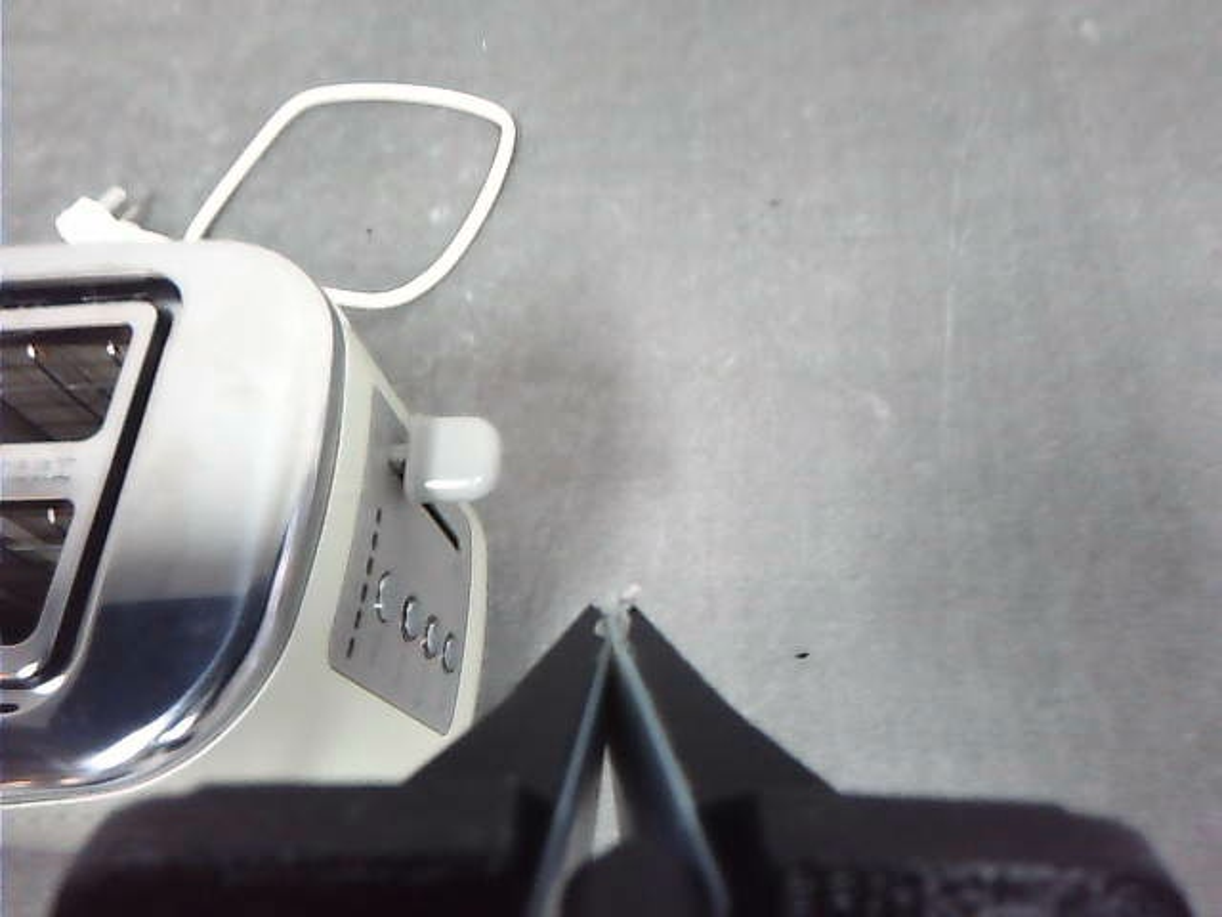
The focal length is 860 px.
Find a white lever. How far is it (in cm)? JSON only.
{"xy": [453, 461], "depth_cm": 26.2}
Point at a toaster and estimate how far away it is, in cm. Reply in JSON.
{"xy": [174, 554], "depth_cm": 20.2}
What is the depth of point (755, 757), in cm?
8.7
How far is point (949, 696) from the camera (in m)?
0.34
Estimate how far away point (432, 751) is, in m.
0.30
